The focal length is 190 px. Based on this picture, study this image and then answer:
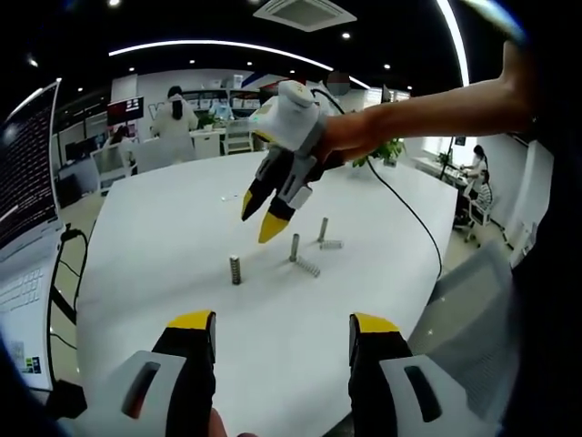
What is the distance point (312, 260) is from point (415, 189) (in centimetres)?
90.5

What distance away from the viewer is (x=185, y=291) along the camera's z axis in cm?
27.6

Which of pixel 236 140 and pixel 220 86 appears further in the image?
pixel 220 86

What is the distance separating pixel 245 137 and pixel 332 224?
2961 mm

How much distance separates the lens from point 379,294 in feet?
0.999

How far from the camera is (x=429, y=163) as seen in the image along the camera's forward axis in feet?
8.977

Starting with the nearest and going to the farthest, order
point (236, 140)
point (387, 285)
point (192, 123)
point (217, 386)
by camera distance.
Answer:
point (217, 386), point (387, 285), point (192, 123), point (236, 140)

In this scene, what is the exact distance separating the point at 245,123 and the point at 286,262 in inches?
120.83

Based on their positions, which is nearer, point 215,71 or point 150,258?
point 150,258

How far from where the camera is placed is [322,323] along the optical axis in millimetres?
255

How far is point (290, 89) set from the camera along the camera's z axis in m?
0.157

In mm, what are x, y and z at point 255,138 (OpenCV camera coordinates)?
(-543, -1540, 3078)

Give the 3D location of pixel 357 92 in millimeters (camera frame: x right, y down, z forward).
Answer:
(2349, -4419, 4857)

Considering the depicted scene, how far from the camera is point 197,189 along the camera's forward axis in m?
0.630

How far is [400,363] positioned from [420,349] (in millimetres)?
304

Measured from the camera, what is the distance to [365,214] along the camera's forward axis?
0.563m

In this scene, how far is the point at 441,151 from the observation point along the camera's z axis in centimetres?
358.5
